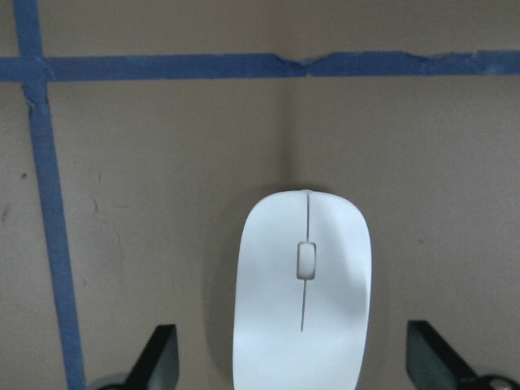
- In the wrist camera's image, what's the vertical gap between the mouse and the gripper's pointing direction?
- Up by 2.3 centimetres
- what depth is the mouse at
- 16.8 centimetres
